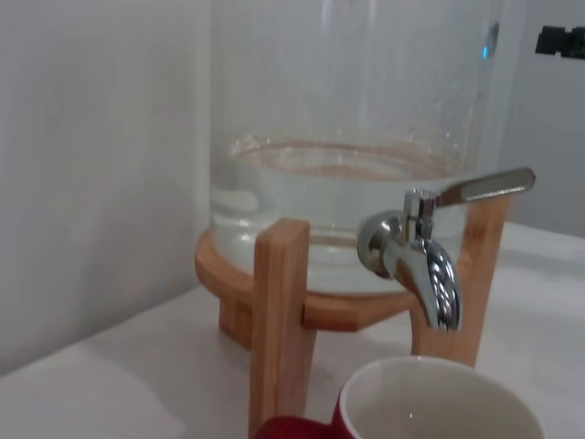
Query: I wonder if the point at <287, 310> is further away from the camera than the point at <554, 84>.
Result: no
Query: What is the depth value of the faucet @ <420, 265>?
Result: 238 millimetres
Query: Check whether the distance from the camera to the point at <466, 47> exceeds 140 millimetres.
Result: yes
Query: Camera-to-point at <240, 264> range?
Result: 294 millimetres
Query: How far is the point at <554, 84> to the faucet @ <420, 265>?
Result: 961 millimetres
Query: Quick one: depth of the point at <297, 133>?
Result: 300 millimetres
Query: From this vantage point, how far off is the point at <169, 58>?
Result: 414 millimetres
